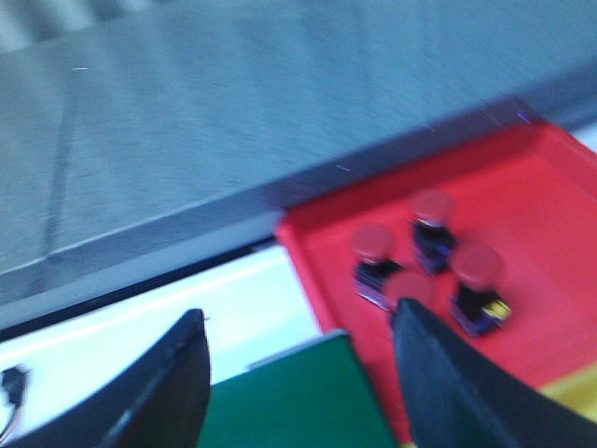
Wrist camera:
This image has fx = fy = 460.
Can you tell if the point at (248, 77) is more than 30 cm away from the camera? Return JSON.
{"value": true}
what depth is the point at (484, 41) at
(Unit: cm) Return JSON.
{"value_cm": 54.4}
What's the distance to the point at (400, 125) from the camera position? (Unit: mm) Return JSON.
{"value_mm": 461}
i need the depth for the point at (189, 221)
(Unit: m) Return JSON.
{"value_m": 0.443}
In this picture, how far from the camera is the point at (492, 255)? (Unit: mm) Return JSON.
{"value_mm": 348}
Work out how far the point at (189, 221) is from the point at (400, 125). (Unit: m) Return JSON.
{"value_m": 0.229}
